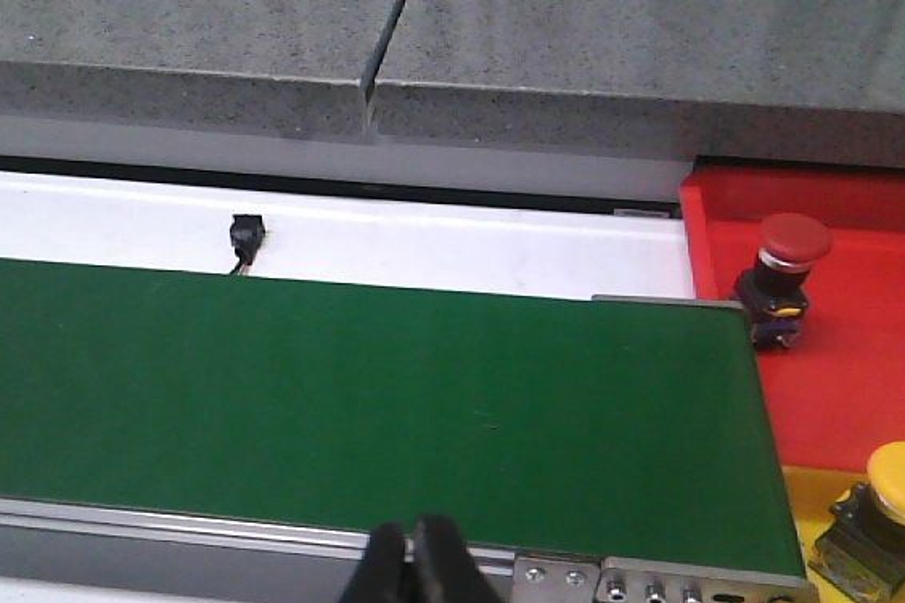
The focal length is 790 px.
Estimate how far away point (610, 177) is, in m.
0.555
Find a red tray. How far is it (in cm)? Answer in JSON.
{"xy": [844, 393], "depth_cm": 44.7}
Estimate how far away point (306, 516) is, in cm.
32.2
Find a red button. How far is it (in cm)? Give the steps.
Position in the image: (793, 237)
Edge pixels: (761, 237), (831, 237)
Apparent size = 831 - 761 = 70 px
Actual size ~ 3.6 cm
Depth = focal length * actual size / apparent size = 790 * 3.6 / 70 = 40.6 cm
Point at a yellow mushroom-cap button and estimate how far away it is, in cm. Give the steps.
Position in the image: (897, 462)
Edge pixels: (895, 443), (895, 521)
Apparent size = 521 - 443 = 78 px
Actual size ~ 3.3 cm
Depth = focal length * actual size / apparent size = 790 * 3.3 / 78 = 33.4 cm
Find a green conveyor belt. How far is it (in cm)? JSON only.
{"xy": [561, 425], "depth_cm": 35.1}
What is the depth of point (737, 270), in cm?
52.0
